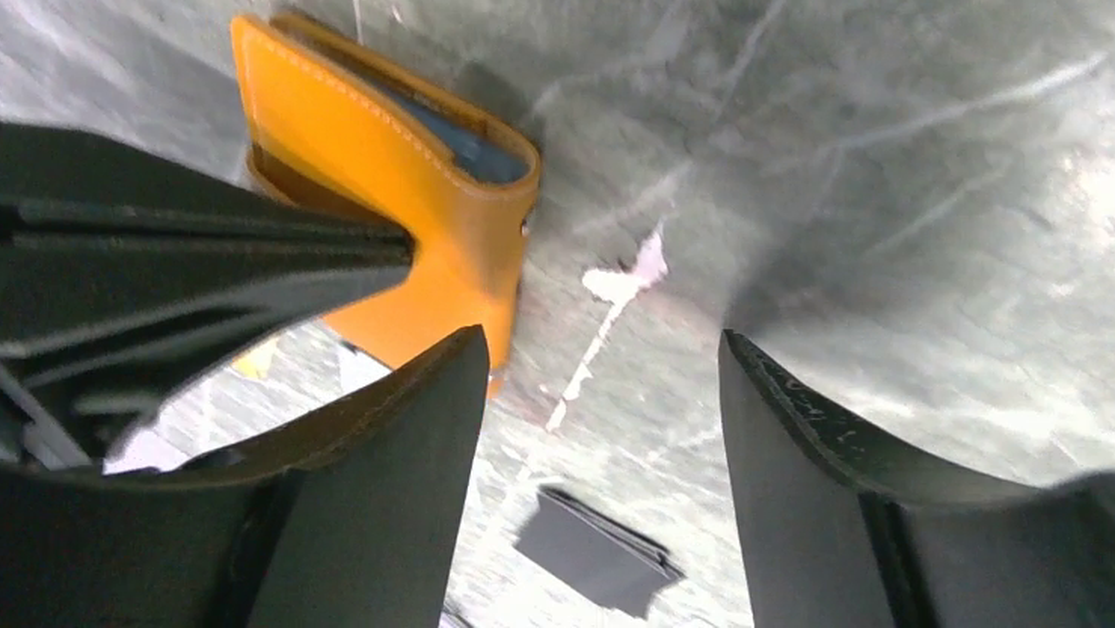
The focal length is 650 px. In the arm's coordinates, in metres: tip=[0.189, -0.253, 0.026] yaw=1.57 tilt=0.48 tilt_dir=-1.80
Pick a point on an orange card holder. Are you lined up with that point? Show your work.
Orange card holder: pixel (374, 145)
Where the gripper would land: (637, 295)
Error right in the image ≈ -0.054 m
Error up in the image ≈ 0.038 m
Image right, in the arm's axes = (cos(yaw), sin(yaw)) = (cos(1.57), sin(1.57)) = (0.001, 1.000)
Image up, in the arm's axes = (-sin(yaw), cos(yaw)) = (-1.000, 0.001)
Move = error right × image right + error up × image up = -0.054 × (0.001, 1.000) + 0.038 × (-1.000, 0.001) = (-0.038, -0.054) m
Goal = tip + move = (0.189, -0.253) + (-0.038, -0.054) = (0.151, -0.307) m
Distance to move = √((-0.038)² + (-0.054)²) = 0.066 m
Lined up (within 0.02 m)? 0.066 ≥ 0.02, so no
